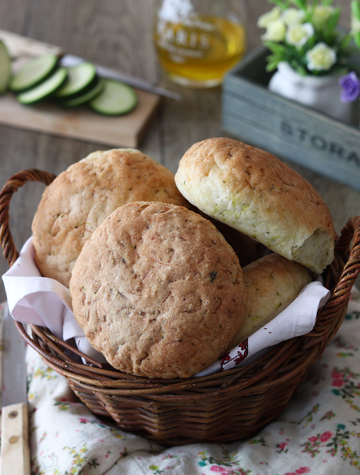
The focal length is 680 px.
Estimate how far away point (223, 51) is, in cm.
67.7
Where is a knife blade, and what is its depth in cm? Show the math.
Position in the image: (120, 77)
Opposite edges: (61, 58), (181, 98)
Size in pixels = sqrt((181 - 61)^2 + (98 - 58)^2) = 126 px
True size ≈ 13.2 cm
Distance = focal length * true size / size in pixels = 680 * 13.2 / 126 = 71.2 cm
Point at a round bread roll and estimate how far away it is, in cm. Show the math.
Position in the image: (158, 291)
Opposite edges: (109, 217), (208, 365)
Size in pixels = sqrt((208 - 109)^2 + (365 - 217)^2) = 178 px
True size ≈ 10.3 cm
Distance = focal length * true size / size in pixels = 680 * 10.3 / 178 = 39.3 cm
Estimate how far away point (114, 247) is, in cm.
39.7
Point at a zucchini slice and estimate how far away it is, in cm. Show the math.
Position in the image: (44, 88)
Opposite edges: (21, 102), (67, 72)
Size in pixels = sqrt((67 - 21)^2 + (102 - 72)^2) = 55 px
True size ≈ 5.4 cm
Distance = focal length * true size / size in pixels = 680 * 5.4 / 55 = 66.8 cm
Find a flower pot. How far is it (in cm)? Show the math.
Position in the image: (311, 91)
Opposite edges: (273, 74), (350, 109)
Size in pixels = sqrt((350 - 273)^2 + (109 - 74)^2) = 85 px
True size ≈ 7.7 cm
Distance = focal length * true size / size in pixels = 680 * 7.7 / 85 = 61.6 cm
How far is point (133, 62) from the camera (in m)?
0.757
